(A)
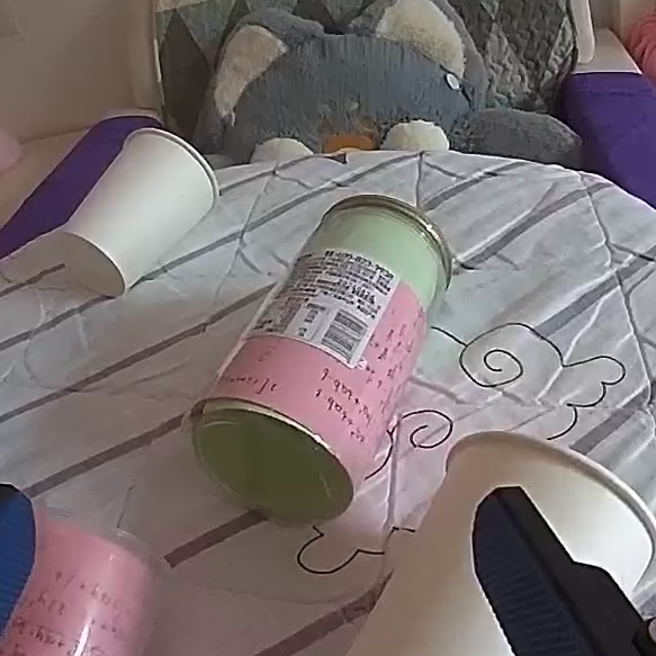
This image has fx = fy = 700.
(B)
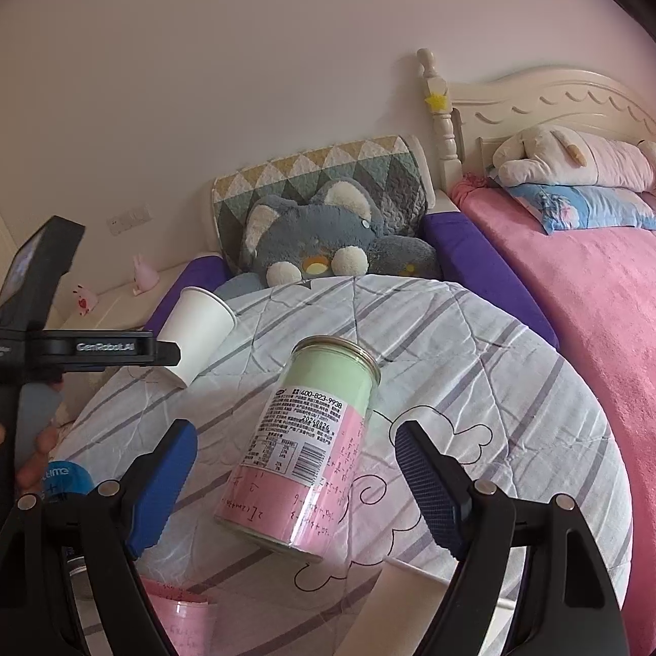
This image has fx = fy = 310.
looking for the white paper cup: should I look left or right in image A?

left

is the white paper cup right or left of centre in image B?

left

